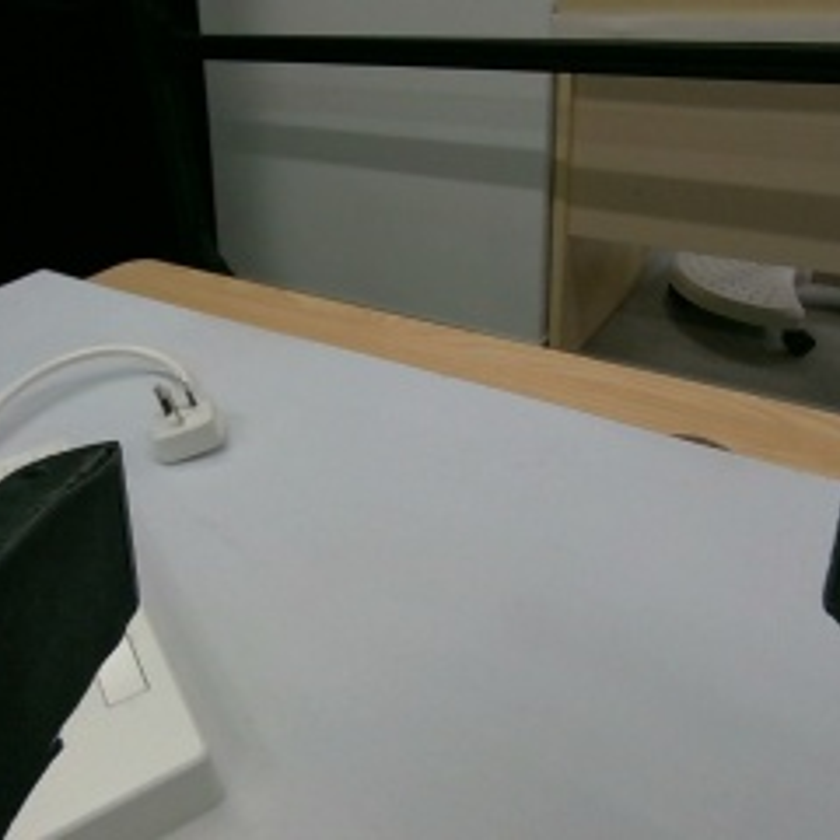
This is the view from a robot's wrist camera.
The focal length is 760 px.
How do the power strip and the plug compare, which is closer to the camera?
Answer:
Going with the power strip.
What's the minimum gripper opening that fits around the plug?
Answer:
It's about 3.7 cm across.
